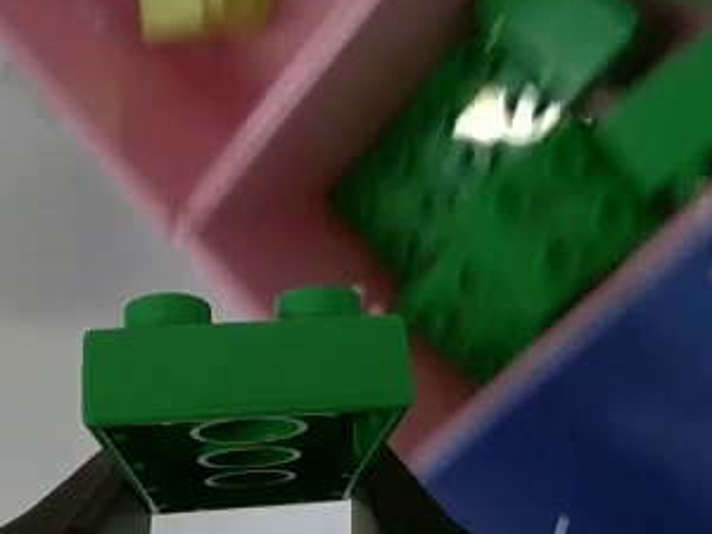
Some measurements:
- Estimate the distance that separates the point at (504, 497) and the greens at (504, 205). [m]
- Around 0.066 m.
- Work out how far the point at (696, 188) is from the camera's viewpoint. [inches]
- Estimated at 7.8 in.
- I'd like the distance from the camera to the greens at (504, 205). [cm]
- 21.3 cm or so.
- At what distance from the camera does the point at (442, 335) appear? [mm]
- Maybe 233 mm.
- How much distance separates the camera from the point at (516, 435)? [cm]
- Around 24.0 cm.
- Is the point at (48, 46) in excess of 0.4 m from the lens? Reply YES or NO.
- NO
